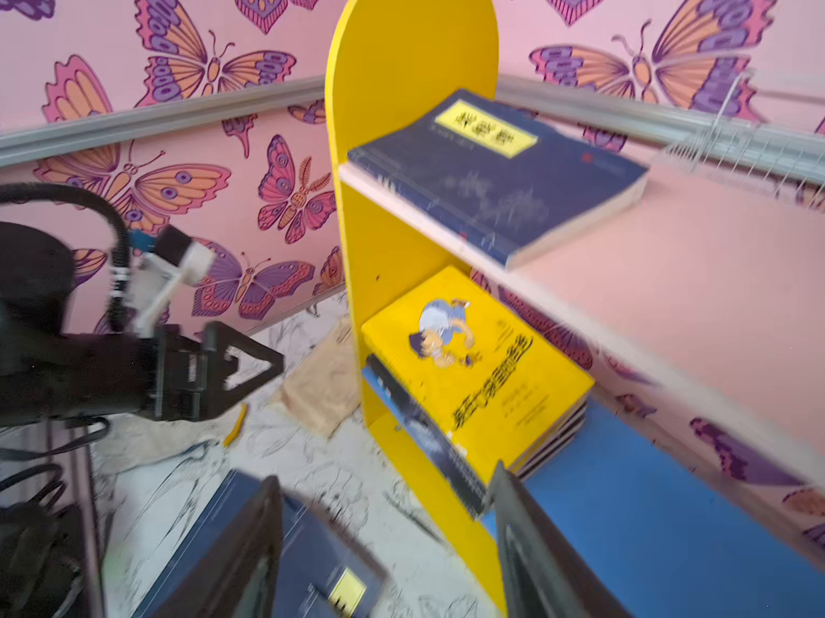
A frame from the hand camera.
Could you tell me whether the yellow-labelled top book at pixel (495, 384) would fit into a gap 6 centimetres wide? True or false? False
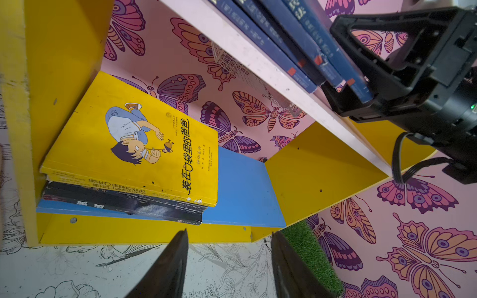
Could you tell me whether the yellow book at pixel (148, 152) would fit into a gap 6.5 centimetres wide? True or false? False
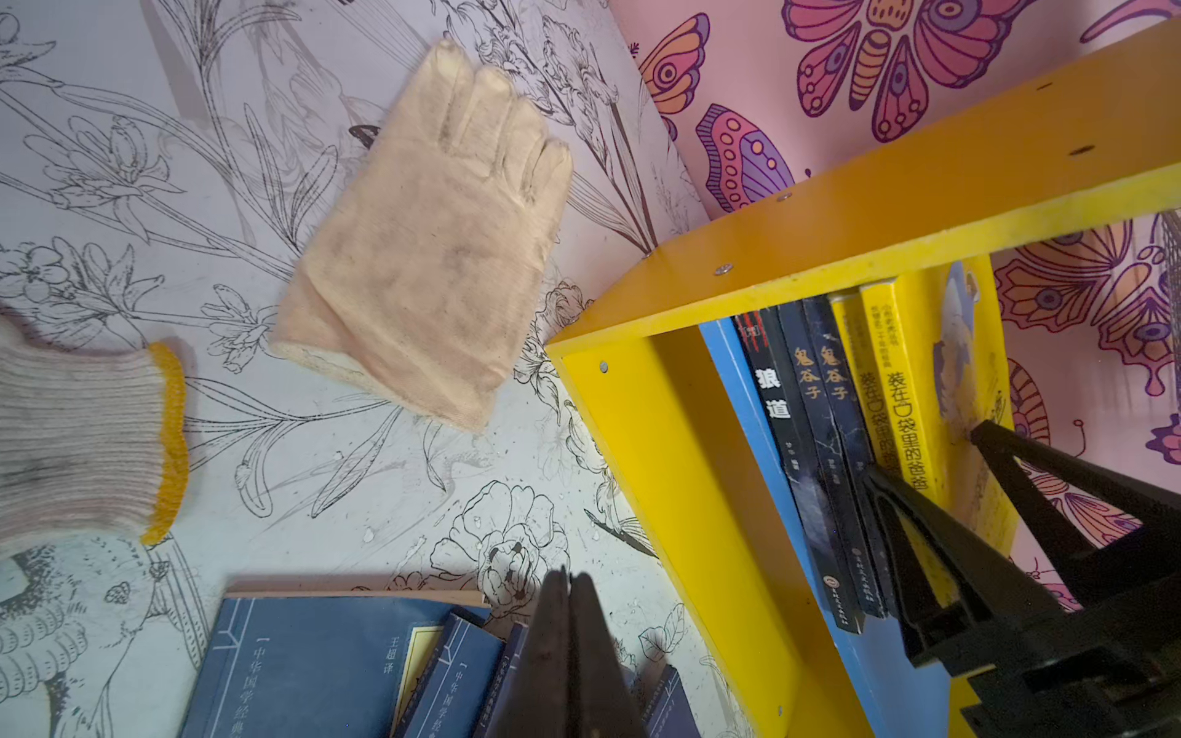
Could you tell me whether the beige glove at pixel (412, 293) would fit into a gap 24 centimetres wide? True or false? True
